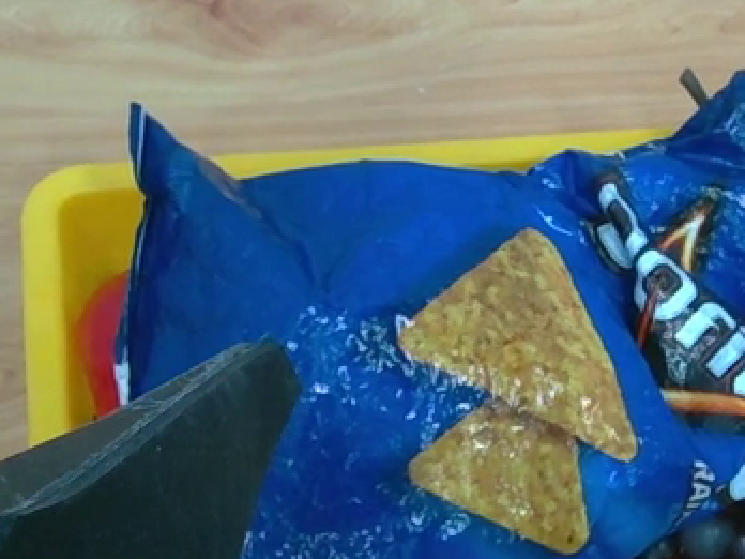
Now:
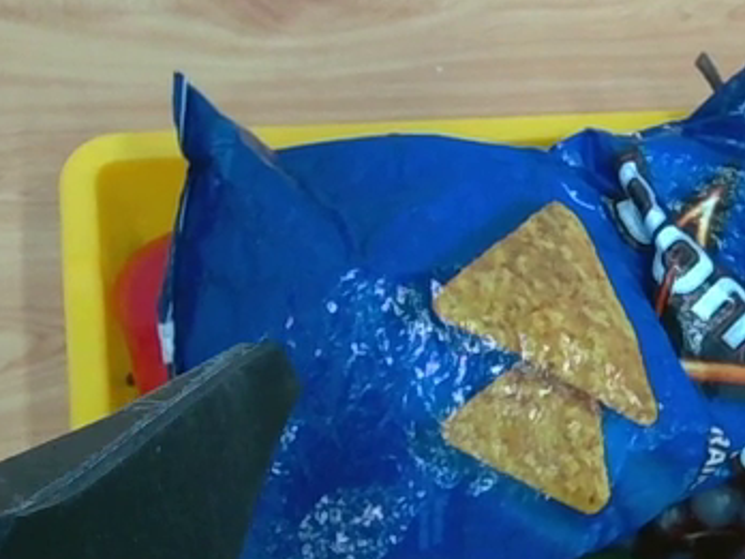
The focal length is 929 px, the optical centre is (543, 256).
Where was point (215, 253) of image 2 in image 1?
[171, 290]
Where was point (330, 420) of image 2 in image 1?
[291, 463]
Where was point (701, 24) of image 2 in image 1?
[690, 38]
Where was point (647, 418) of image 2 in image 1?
[627, 453]
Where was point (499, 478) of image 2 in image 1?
[471, 520]
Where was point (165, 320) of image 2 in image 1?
[121, 361]
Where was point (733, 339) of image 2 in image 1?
[718, 367]
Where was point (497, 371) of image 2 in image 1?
[467, 408]
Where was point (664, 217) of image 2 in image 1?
[646, 240]
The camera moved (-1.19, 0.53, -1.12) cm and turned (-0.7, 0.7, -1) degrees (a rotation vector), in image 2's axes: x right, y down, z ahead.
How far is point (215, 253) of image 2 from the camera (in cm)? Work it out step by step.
Match in image 1: (171, 290)
Lens distortion: small
With the camera's turn undone = (171, 290) rotated by (0.7, -0.7, 1) degrees = (157, 272)
Parallax in x = 157 - 215 = -58 px
Pixels from centre = 157 - 543 = -386 px
Depth = (focal length · move right - pixels from centre · move ahead) / parallax = (929 · (-1.19) - (-386) · (-1.12)) / (-58) = (-1105.51 - 432.32) / (-58) = -1537.83 / (-58) = 26.5 cm
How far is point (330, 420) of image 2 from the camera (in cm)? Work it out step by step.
Match in image 1: (291, 463)
Lens distortion: small
With the camera's turn undone = (291, 463) rotated by (0.7, -0.7, 1) degrees = (276, 447)
Parallax in x = 276 - 330 = -54 px
Pixels from centre = 276 - 543 = -267 px
Depth = (focal length · move right - pixels from centre · move ahead) / parallax = (929 · (-1.19) - (-267) · (-1.12)) / (-54) = (-1105.51 - 299.04) / (-54) = -1404.55 / (-54) = 26.0 cm
